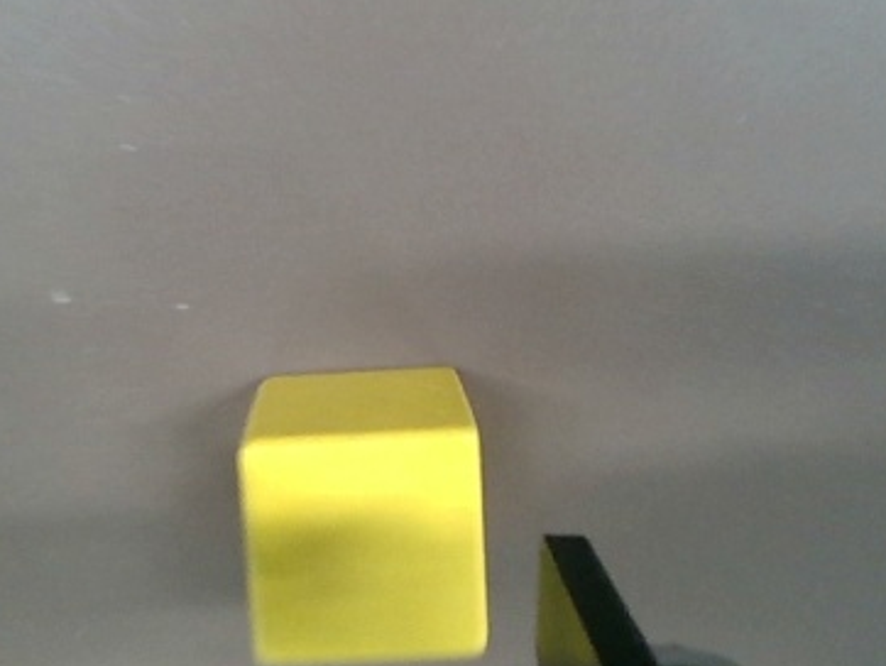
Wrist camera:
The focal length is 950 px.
- How far must the end effector move forward until its tips are level with the yellow block @ <361, 481>? A rough figure will do. Say it as you would aloud.
- two centimetres
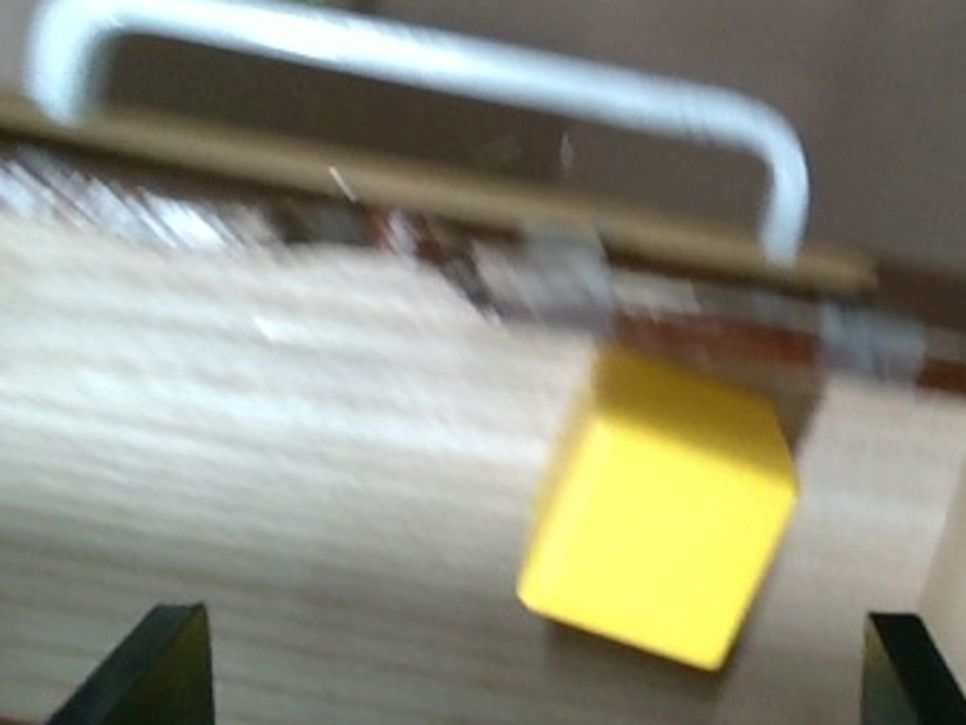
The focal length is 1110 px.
- How far must the end effector move forward until its tips are level with the handle @ <87, 10>? A rough figure will do. Say it as you would aloud.
- eight centimetres
